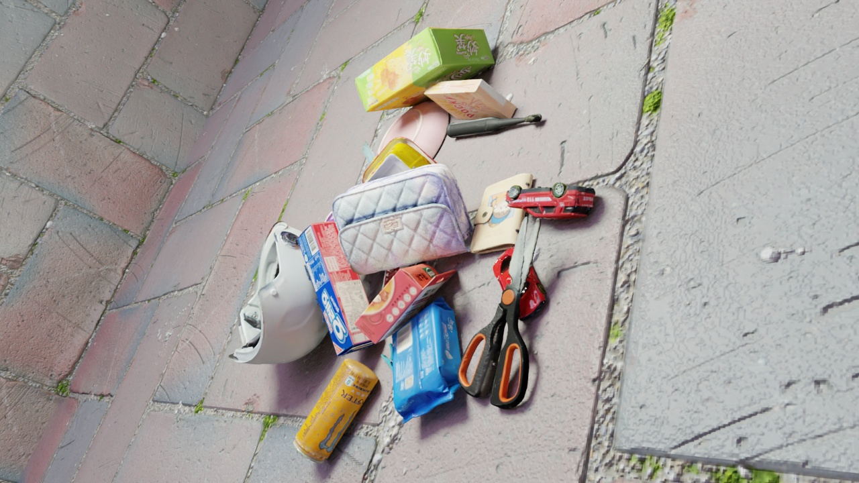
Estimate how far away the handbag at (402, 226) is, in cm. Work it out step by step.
Edges: (338, 238), (465, 204)
True size ≈ 19.2 cm
Apparent size = sqrt((465 - 338)^2 + (238 - 204)^2) = 131 px
Focal length ≈ 620 px
Distance from the camera = focal length * true size / apparent size = 620 * 19.2 / 131 = 90.9 cm
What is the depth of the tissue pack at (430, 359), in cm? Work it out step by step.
Edges: (441, 297), (404, 422)
True size ≈ 17.0 cm
Apparent size = sqrt((441 - 404)^2 + (422 - 297)^2) = 130 px
Distance from the camera = focal length * true size / apparent size = 620 * 17.0 / 130 = 81.1 cm
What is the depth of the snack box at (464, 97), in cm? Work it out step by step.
Edges: (424, 93), (516, 109)
True size ≈ 15.5 cm
Apparent size = sqrt((516 - 424)^2 + (109 - 93)^2) = 93 px
Distance from the camera = focal length * true size / apparent size = 620 * 15.5 / 93 = 103.3 cm
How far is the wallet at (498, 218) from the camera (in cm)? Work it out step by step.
Edges: (514, 175), (489, 252)
True size ≈ 11.3 cm
Apparent size = sqrt((514 - 489)^2 + (252 - 175)^2) = 81 px
Distance from the camera = focal length * true size / apparent size = 620 * 11.3 / 81 = 86.5 cm
